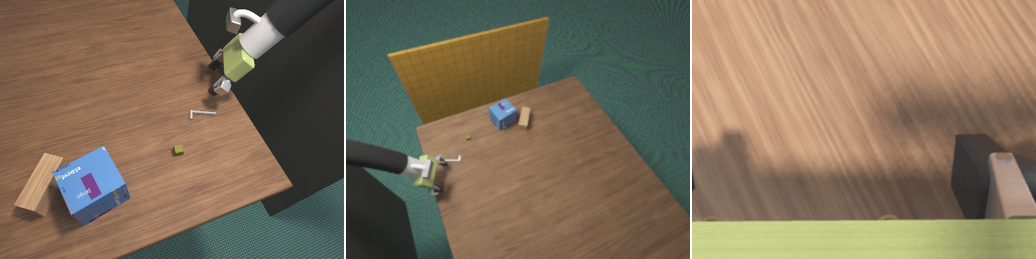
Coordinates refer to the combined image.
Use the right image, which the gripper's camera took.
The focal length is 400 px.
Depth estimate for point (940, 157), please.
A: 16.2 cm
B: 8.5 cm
A
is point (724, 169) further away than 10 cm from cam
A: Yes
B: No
A
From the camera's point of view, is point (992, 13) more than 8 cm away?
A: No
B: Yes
B
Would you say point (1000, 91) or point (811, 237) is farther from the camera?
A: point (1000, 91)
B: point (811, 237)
A
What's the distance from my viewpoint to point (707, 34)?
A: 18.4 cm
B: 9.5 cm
A
